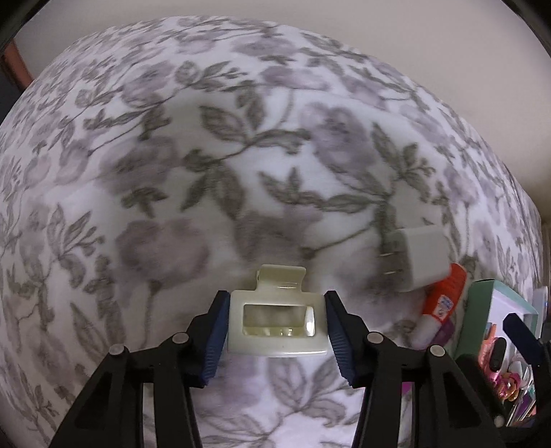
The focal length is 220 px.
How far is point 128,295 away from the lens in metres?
0.12

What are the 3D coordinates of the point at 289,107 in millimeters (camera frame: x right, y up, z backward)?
(12, 101, -173)

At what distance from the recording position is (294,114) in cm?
17.1

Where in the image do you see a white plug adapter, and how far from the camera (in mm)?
[417,257], 120 mm

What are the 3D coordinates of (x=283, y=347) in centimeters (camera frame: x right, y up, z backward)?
(0.4, -6.0, -9.7)

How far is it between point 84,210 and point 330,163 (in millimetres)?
197

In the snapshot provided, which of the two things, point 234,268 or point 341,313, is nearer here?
point 341,313

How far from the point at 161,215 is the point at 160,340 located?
0.08 m

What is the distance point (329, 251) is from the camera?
0.14 meters

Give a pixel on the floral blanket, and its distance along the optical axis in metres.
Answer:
(168, 154), 0.148 metres

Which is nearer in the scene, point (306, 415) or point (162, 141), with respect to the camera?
point (306, 415)

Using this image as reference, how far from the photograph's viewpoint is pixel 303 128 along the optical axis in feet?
0.55

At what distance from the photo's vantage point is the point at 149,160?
14.5 cm

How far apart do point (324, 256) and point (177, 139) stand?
0.14 metres

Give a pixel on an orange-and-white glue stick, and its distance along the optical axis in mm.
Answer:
[445, 298], 124 mm

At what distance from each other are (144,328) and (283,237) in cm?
10.9

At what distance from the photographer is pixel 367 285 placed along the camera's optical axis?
13.7cm

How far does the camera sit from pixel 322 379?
0.381 feet

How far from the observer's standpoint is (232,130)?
0.523ft

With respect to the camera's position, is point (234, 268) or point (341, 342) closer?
point (341, 342)
